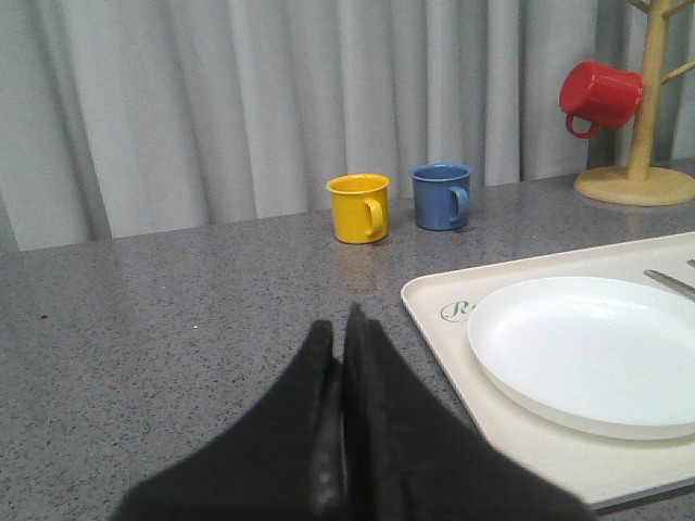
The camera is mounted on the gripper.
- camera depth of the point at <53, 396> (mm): 414
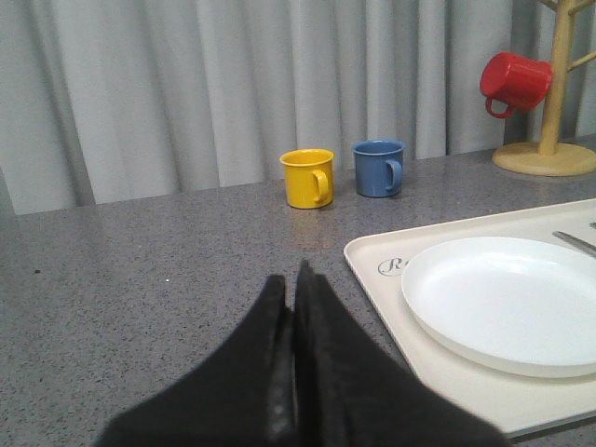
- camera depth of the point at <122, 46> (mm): 664
